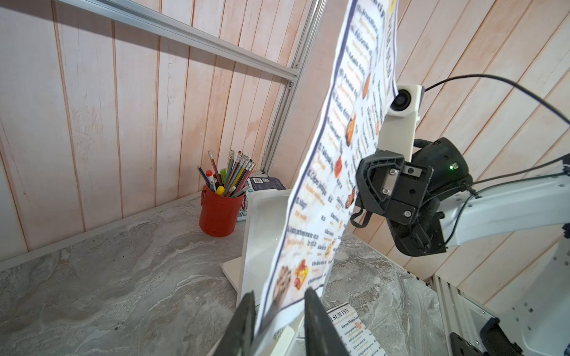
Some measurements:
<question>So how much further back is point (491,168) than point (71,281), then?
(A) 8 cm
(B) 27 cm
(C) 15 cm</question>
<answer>B</answer>
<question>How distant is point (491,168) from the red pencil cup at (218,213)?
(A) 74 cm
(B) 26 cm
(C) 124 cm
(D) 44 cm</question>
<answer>A</answer>
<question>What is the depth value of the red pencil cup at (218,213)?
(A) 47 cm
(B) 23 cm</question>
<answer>A</answer>
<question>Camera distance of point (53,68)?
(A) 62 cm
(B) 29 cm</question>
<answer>B</answer>
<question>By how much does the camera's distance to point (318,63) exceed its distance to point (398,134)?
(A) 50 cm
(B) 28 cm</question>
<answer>A</answer>
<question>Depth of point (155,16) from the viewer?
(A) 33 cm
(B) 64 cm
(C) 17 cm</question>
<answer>A</answer>
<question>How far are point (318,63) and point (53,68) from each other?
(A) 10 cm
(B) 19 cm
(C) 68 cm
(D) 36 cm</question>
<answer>C</answer>
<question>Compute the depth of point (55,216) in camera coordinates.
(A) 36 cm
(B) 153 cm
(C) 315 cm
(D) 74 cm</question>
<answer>A</answer>
